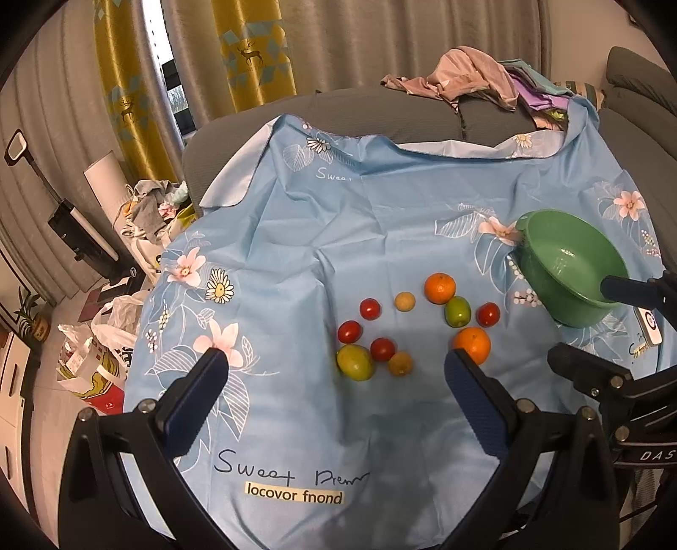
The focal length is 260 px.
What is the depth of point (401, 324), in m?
0.316
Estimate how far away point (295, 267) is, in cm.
37.3
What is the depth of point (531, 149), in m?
0.505
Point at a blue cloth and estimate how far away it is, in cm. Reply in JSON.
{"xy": [318, 222], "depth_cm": 47.6}
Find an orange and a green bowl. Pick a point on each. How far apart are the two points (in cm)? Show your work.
Orange: at (440, 287), depth ≈ 31.2 cm
Green bowl: at (558, 251), depth ≈ 33.3 cm
Difference across the image ≈ 26.3 cm
Depth difference = 33.3 - 31.2 = 2.1 cm
Total distance = √(difference across the image² + depth difference²) = √(26.3² + 2.1²) = 26.4 cm
